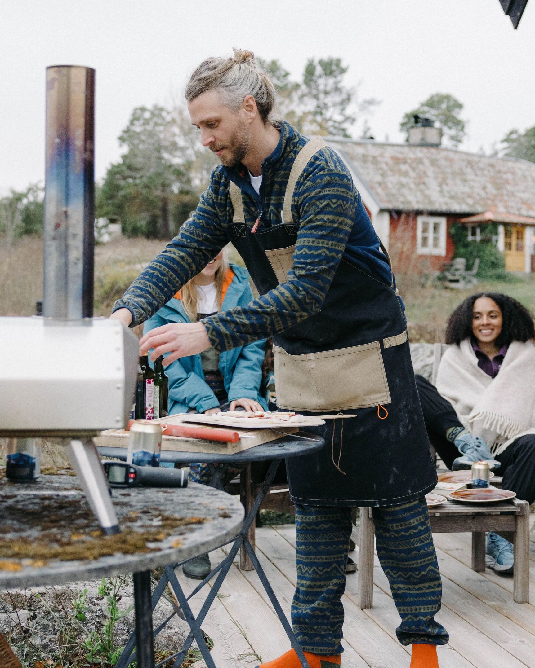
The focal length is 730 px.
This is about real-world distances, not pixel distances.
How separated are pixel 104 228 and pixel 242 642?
16.2m

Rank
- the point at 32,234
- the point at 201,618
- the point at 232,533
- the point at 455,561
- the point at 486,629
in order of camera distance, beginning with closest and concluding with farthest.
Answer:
the point at 232,533 < the point at 201,618 < the point at 486,629 < the point at 455,561 < the point at 32,234

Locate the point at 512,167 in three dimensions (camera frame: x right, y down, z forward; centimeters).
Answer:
(773, -524, 2313)

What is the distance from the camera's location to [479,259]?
2082 centimetres

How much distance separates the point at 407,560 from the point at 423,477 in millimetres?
246

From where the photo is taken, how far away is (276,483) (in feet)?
11.0

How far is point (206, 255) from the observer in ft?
6.95

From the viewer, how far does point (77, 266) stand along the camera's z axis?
117 cm

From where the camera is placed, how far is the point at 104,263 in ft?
32.0

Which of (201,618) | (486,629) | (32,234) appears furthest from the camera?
(32,234)

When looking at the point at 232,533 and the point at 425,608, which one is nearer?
the point at 232,533

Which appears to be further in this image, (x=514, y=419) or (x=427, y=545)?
(x=514, y=419)

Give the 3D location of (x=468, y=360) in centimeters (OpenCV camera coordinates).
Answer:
(110, 14, 400)

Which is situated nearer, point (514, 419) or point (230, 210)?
point (230, 210)

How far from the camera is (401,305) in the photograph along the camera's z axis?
7.09 ft

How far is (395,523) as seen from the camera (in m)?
2.11

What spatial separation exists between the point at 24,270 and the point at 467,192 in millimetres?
16137

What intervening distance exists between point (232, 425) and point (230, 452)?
0.14 metres

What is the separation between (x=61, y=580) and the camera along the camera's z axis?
0.88 meters

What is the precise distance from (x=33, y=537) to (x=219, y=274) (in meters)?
2.59

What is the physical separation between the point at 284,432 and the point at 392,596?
2.66ft

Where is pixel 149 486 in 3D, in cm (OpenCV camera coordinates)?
(-23, 29, 140)

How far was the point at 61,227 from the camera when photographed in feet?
3.77
